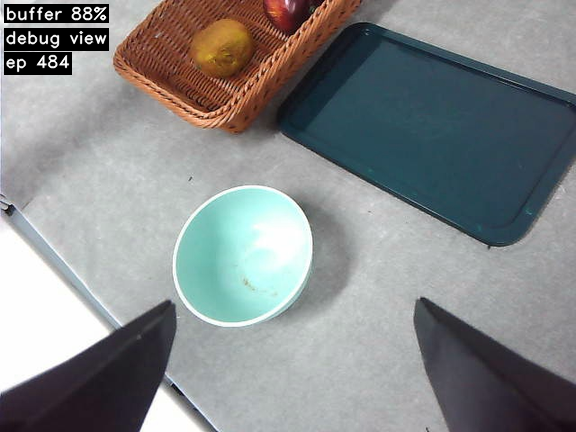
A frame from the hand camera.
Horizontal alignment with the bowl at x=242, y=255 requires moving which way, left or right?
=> left
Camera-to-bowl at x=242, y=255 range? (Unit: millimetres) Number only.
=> 390
